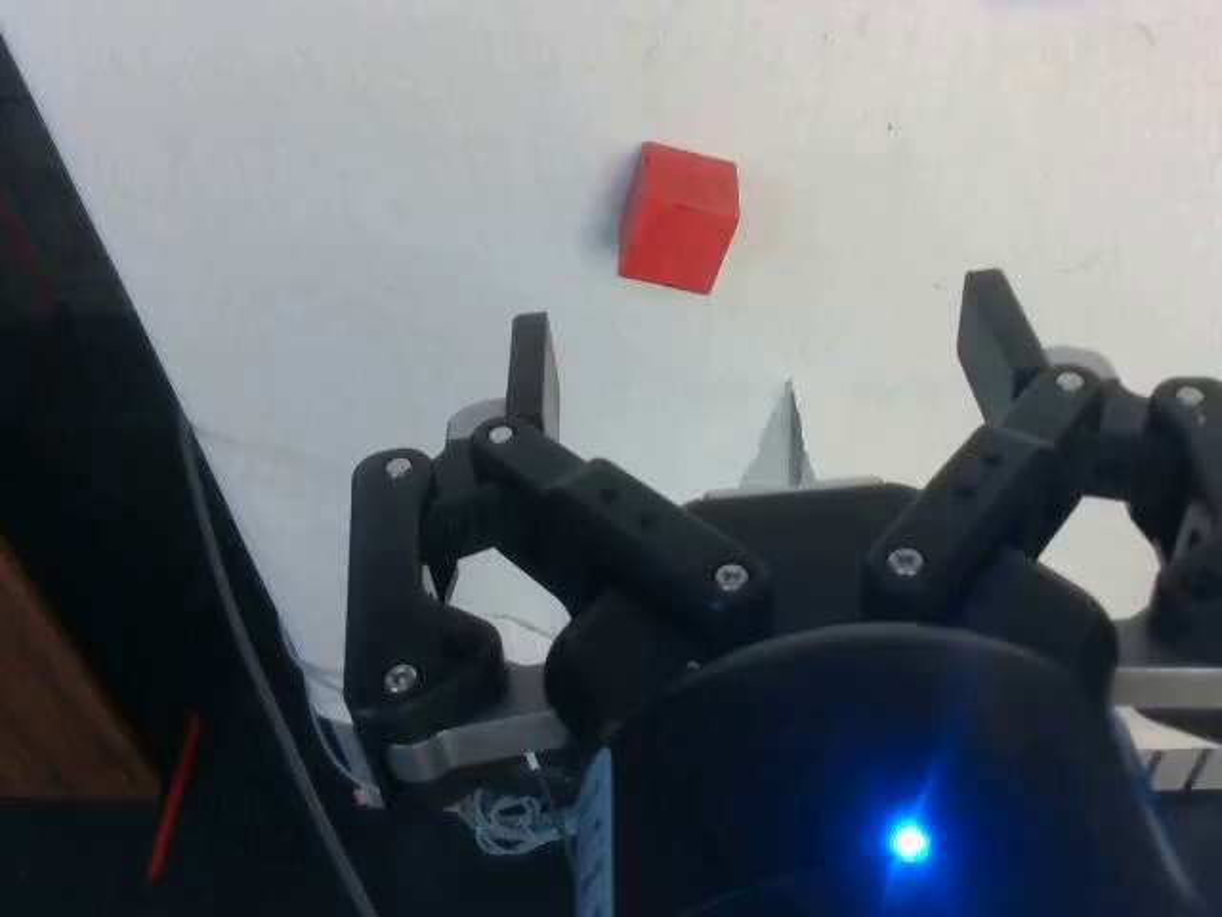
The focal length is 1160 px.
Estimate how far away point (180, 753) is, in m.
1.162
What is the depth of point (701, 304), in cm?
65.7
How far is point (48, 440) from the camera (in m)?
1.423
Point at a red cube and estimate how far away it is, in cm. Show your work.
Pixel: (676, 218)
Edges: (663, 286), (697, 154)
Size in the image = √((697 - 663)² + (286 - 154)²) = 136 px
Actual size ≈ 6.7 cm
Depth = focal length · actual size / size in the image = 1160 · 6.7 / 136 = 57.1 cm
